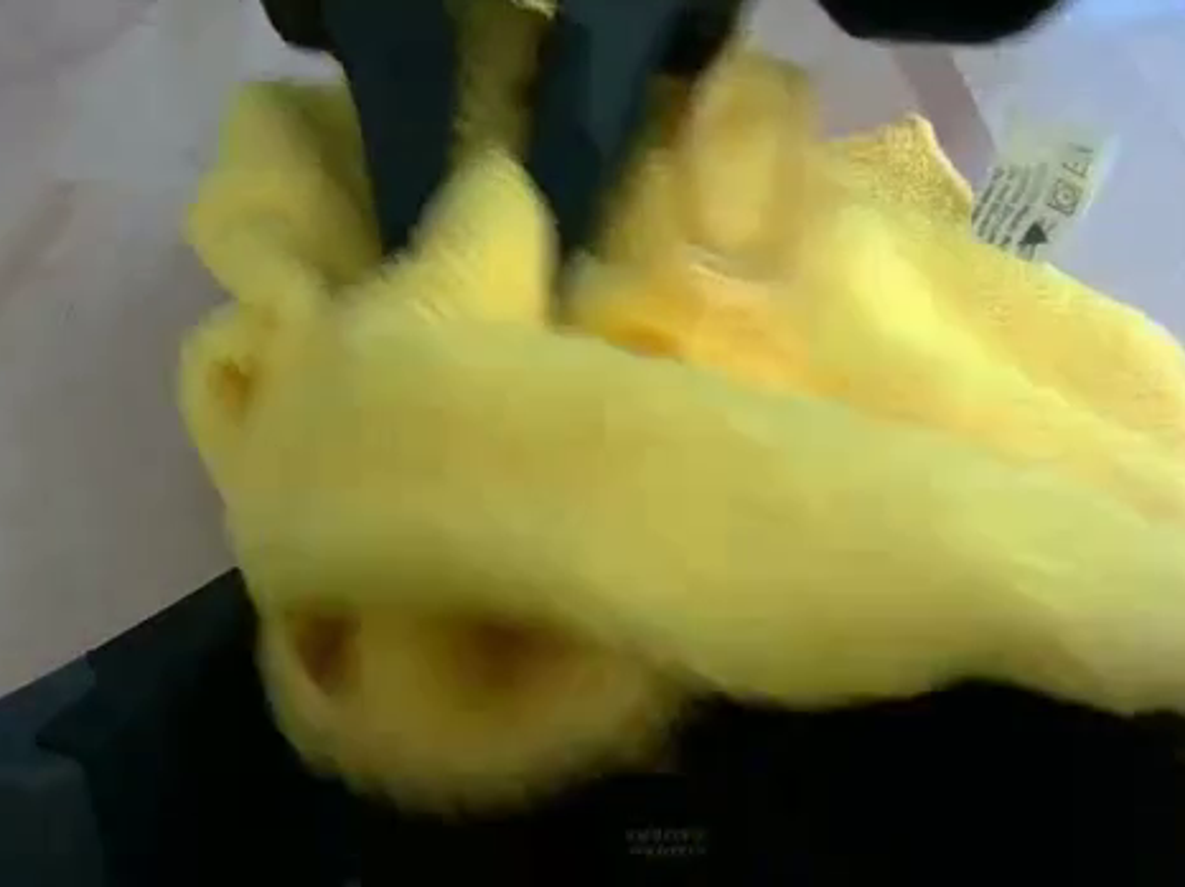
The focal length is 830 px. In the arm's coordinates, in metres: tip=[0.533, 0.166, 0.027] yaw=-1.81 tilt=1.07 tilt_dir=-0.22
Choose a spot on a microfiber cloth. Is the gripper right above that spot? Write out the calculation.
Microfiber cloth: at (787, 461)
Where the gripper would land: (598, 597)
Offset right in the image ~ 0.013 m
Offset up in the image ~ -0.012 m (measured parallel to the ground, though from here the point appears above the landing spot)
Image right, in the arm's axes = (cos(yaw), sin(yaw)) = (cos(-1.81), sin(-1.81)) = (-0.237, -0.972)
Image up, in the arm's axes = (-sin(yaw), cos(yaw)) = (0.972, -0.237)
Move = offset right * image right + offset up * image up = 0.013 * (-0.237, -0.972) + (-0.012) * (0.972, -0.237) = (-0.015, -0.010) m
New position = tip + move = (0.533, 0.166) + (-0.015, -0.010) = (0.518, 0.156) m
Length of the move = sqrt((-0.015)**2 + (-0.010)**2) = 0.018 m
Lined up (within 0.02 m)? 0.018 < 0.02, so yes
